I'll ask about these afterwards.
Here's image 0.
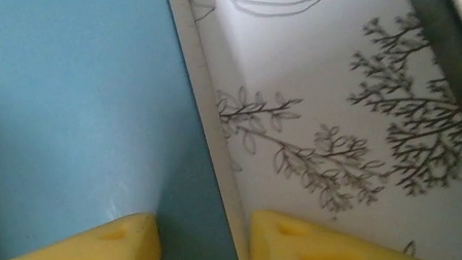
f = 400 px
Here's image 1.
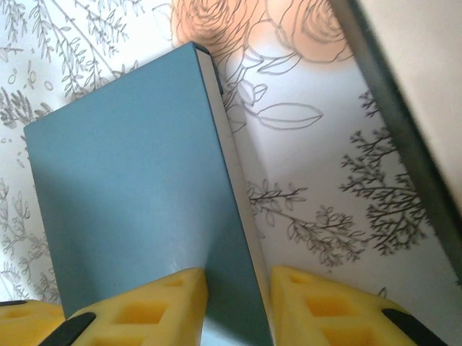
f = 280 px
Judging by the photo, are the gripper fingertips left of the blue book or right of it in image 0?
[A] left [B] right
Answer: B
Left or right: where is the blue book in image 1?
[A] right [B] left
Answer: B
